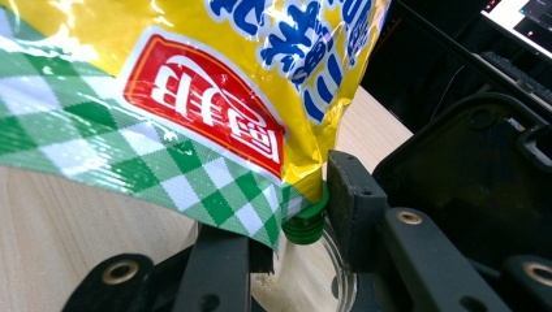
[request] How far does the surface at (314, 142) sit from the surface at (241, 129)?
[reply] roughly 3.0 cm
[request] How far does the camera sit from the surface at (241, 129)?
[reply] roughly 6.9 cm
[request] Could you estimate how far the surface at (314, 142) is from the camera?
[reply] roughly 9.0 cm
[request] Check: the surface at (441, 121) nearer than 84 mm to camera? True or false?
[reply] false
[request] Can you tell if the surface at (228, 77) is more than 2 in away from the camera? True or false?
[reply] true
